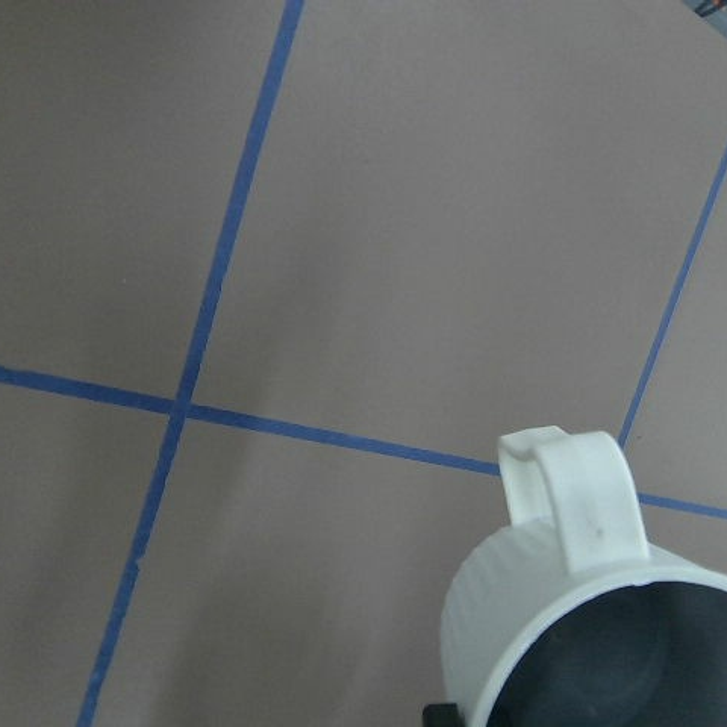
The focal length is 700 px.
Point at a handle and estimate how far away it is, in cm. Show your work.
Position in the image: (570, 477)
Opposite edges: (558, 428), (586, 567)
Apparent span = sqrt((586 - 558)^2 + (567 - 428)^2) = 142 px
Physical span: about 3.9 cm
Distance = focal length * physical span / apparent span = 700 * 3.9 / 142 = 19.2 cm
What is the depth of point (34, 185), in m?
0.38
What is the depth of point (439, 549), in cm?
57.3
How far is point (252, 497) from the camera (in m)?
0.48
